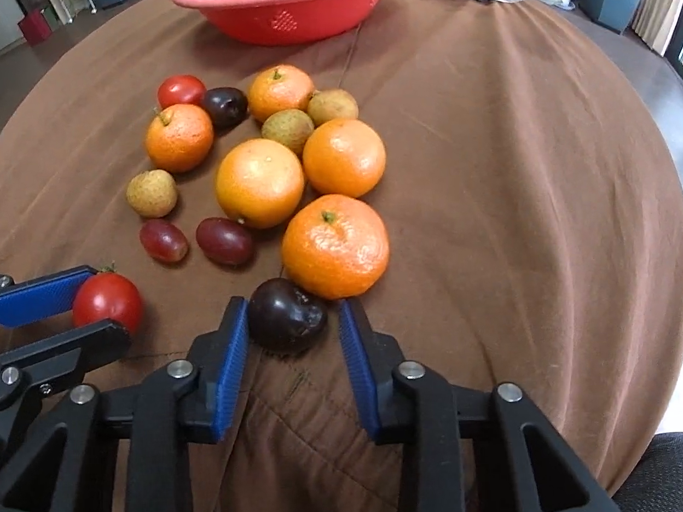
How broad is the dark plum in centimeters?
2.6

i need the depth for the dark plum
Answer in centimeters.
10.4

